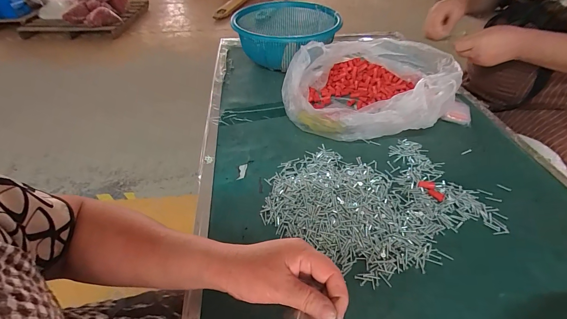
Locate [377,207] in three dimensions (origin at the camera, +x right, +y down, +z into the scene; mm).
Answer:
(137, 70, 416)

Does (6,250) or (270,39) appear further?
(270,39)

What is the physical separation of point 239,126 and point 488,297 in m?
0.483

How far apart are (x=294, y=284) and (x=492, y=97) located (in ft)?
2.444

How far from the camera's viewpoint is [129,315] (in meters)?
0.413

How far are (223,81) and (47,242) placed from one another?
54.8 centimetres

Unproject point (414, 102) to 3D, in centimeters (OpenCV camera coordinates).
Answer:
(24.4, -10.6, 53.6)

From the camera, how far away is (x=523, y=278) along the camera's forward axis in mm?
353

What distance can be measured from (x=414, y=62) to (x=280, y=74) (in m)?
0.331

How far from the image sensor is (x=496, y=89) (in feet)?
2.327

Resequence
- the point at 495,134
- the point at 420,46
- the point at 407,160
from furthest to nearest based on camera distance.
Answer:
the point at 420,46 > the point at 495,134 > the point at 407,160

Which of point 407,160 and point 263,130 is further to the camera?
point 263,130

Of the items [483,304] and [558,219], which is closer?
[483,304]

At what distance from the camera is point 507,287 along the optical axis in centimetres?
34.5

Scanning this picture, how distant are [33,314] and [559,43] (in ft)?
2.770

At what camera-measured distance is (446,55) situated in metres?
0.634

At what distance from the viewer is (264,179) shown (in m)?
0.481

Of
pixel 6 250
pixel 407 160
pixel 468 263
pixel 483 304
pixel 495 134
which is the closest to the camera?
pixel 6 250

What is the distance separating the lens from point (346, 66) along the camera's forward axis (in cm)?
74.1

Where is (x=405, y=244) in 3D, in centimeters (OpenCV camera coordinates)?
(16.1, 11.2, 37.8)

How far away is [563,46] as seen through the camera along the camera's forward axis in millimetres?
545

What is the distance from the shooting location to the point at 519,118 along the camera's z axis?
2.157 feet

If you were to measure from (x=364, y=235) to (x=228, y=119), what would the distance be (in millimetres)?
374
